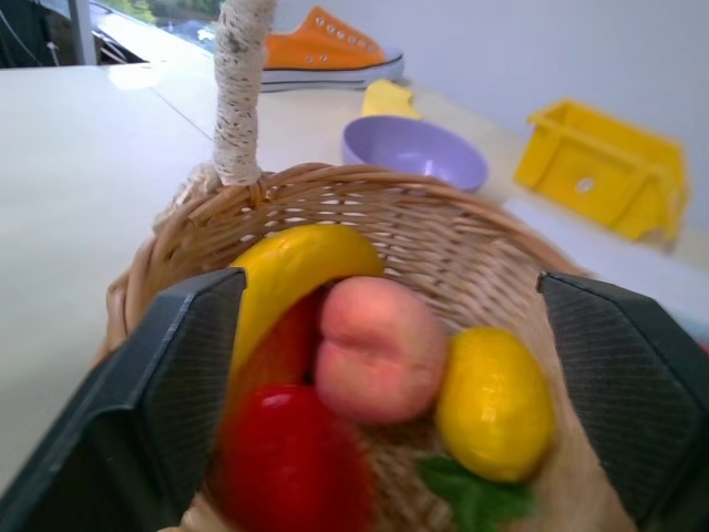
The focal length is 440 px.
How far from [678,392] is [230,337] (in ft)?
0.253

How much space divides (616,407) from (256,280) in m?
0.137

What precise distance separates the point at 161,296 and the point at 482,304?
209mm

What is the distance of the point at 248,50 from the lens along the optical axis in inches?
6.32

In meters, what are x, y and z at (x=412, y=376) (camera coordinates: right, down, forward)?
(0.028, 0.049, 0.193)

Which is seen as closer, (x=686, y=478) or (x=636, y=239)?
(x=686, y=478)

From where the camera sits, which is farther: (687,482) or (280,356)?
(280,356)

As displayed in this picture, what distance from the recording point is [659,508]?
64mm

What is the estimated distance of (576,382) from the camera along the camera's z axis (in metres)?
0.085

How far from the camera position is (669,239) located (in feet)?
1.552

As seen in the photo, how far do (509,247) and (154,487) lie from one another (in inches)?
8.27

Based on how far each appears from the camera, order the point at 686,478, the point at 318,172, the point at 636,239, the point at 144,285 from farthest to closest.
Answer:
the point at 636,239 → the point at 318,172 → the point at 144,285 → the point at 686,478

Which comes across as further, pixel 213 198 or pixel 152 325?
pixel 213 198

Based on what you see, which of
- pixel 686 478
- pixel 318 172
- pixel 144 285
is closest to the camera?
pixel 686 478

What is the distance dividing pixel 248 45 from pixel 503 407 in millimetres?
175

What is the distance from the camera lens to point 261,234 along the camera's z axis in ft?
0.732

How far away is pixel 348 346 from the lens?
197mm

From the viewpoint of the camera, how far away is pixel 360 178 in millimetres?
243

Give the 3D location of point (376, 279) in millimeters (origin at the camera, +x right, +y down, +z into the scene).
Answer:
(13, 7, 211)

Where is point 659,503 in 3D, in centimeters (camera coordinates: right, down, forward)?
(4.6, 3.5, 6.3)

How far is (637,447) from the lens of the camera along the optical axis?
67mm

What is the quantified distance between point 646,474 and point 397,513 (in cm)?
15.0

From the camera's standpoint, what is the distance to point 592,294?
0.082 meters
